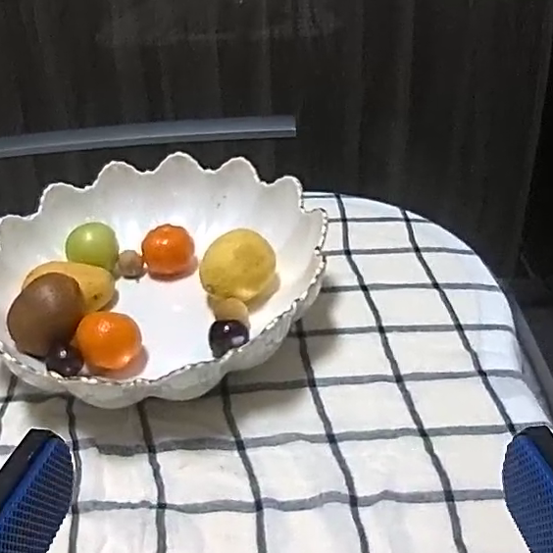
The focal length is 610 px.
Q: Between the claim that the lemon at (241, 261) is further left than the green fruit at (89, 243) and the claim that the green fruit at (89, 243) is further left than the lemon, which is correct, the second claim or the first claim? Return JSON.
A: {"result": "the second claim"}
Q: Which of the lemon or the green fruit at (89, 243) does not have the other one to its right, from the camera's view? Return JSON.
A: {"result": "the lemon"}
